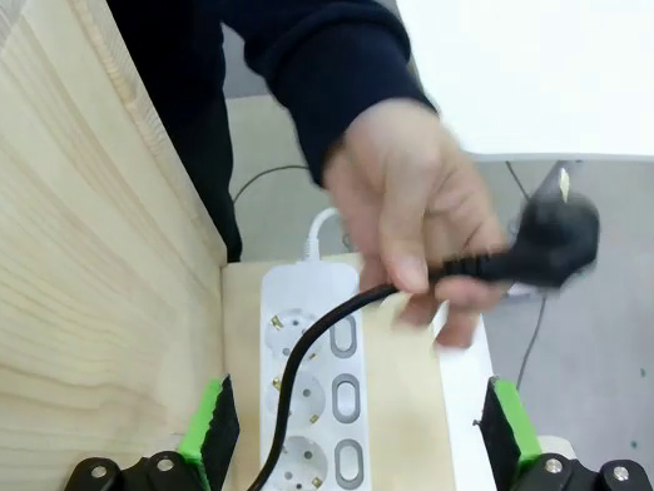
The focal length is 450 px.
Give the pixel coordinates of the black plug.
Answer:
[553, 237]

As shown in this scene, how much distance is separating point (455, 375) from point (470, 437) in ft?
0.157

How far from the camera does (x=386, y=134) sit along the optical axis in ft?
0.633

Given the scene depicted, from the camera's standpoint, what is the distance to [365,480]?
250 millimetres

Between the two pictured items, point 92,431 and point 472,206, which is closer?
point 92,431

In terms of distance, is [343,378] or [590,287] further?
[590,287]

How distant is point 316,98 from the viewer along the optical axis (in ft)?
0.706

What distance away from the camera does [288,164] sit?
1488mm

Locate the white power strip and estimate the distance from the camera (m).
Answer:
[313,392], 0.274 m

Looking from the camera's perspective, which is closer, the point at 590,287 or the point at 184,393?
the point at 184,393

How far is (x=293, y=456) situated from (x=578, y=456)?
1233 millimetres

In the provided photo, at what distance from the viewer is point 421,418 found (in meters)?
0.300

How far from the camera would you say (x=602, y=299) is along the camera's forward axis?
1293mm

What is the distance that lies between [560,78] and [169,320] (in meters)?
0.555

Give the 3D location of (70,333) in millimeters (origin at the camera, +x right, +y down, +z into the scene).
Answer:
(-97, 32, 150)

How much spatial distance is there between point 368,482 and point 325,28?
0.848 ft

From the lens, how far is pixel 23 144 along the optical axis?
12.4 centimetres

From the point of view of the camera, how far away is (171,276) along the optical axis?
26.5 centimetres

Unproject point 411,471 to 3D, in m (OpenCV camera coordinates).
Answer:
(0.058, 0.157, 0.284)
